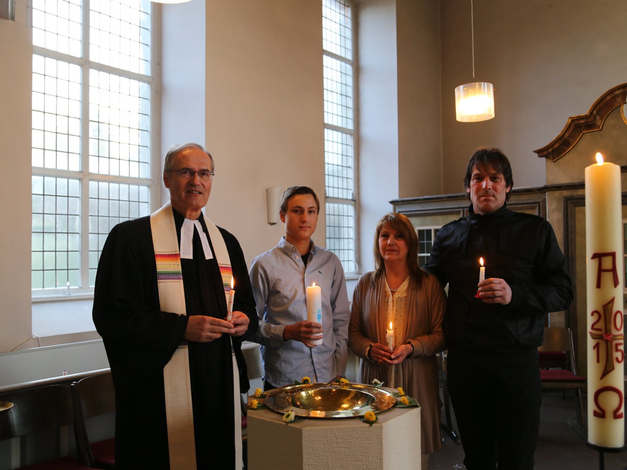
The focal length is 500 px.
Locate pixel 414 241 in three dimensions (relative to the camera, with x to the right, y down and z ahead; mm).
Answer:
(474, 32, 2322)

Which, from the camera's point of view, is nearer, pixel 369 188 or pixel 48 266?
pixel 48 266

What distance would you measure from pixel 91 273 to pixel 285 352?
119 inches

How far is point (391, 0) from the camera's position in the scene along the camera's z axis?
743cm

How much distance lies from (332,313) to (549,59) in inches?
249

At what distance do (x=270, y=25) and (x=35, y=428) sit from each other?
460 cm

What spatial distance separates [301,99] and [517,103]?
3.49 meters

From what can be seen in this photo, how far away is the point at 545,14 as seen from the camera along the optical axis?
7091mm

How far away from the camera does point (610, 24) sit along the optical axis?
6.57 meters

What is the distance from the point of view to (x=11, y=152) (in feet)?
11.2

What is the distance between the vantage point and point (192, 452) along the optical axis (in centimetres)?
186

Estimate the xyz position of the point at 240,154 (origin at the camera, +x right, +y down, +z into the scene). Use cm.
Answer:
(-75, -83, 511)

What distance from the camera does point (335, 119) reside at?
24.8ft

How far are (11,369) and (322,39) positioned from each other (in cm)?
505

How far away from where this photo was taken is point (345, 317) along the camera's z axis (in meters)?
2.46

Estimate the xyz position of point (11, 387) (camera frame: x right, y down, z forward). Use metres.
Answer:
(-1.44, 0.73, 2.36)

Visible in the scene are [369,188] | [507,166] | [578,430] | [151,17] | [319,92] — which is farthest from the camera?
[369,188]

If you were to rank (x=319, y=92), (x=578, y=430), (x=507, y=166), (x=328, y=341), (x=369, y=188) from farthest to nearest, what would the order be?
(x=369, y=188)
(x=319, y=92)
(x=578, y=430)
(x=328, y=341)
(x=507, y=166)

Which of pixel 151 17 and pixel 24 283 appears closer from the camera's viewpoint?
pixel 24 283

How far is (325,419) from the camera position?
1264 millimetres

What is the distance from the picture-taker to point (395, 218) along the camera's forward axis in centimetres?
228

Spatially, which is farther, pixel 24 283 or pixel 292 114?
pixel 292 114

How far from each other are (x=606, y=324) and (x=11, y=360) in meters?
3.69
